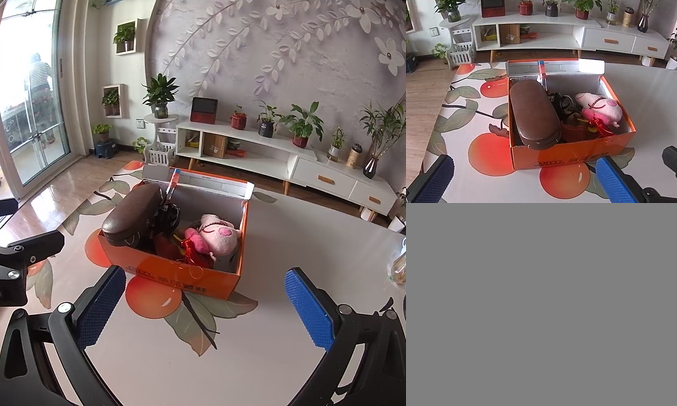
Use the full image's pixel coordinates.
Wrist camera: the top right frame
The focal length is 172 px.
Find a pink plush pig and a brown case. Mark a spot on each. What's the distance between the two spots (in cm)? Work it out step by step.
Pink plush pig: pixel (599, 106), depth ≈ 29.5 cm
Brown case: pixel (533, 113), depth ≈ 25.4 cm
Offset across the image ≈ 12.6 cm
Depth offset = 29.5 − 25.4 = 4.1 cm
Total distance = √(offset across the image² + depth offset²) = √(12.6² + 4.1²) = 13.3 cm
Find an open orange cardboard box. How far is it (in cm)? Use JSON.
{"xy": [569, 158], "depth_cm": 28.8}
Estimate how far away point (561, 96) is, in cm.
31.3
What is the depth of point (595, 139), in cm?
25.2
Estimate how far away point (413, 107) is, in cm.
112.4
